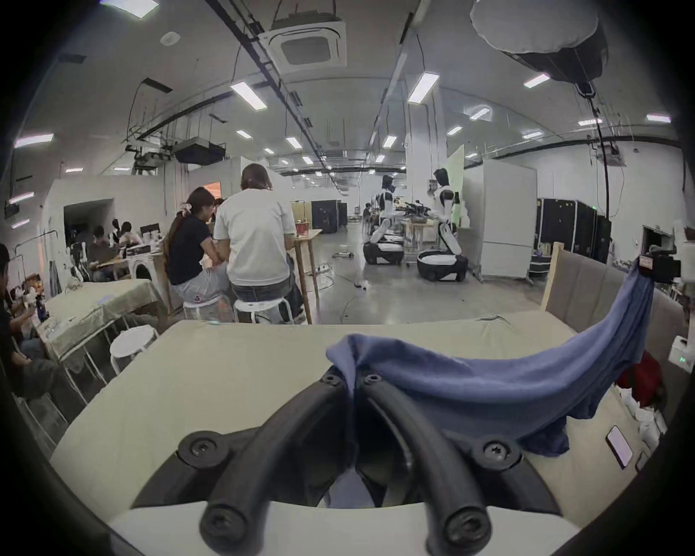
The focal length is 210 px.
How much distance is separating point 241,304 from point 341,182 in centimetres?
683.3

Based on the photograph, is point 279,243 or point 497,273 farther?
point 497,273

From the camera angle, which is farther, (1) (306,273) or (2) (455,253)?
(1) (306,273)

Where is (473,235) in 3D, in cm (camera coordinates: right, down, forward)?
(194.3, -66.4, 277.6)

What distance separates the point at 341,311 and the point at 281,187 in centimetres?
619.6

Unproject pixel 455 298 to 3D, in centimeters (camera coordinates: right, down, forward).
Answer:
(121.2, 22.5, 213.2)

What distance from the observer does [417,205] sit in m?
2.35

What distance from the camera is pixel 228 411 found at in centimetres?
40.0

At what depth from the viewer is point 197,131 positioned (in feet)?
13.31

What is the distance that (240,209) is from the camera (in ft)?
3.19

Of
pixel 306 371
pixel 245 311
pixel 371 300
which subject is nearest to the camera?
pixel 306 371

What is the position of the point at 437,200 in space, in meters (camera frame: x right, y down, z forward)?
(1.175, -1.028, 2.434)

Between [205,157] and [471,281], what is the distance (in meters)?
7.48

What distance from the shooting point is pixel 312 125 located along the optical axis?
19.144 ft

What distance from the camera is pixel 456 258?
8.284ft

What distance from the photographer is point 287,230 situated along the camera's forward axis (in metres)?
1.11

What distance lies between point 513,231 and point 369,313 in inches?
96.76

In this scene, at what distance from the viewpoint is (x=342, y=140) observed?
22.084 ft

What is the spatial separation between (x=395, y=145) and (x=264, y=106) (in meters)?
4.45

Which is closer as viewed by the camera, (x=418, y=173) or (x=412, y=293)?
(x=412, y=293)

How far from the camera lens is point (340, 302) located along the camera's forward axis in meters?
2.14

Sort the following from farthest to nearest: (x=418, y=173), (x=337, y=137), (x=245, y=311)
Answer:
(x=337, y=137) > (x=418, y=173) > (x=245, y=311)

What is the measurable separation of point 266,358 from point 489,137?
27.376ft
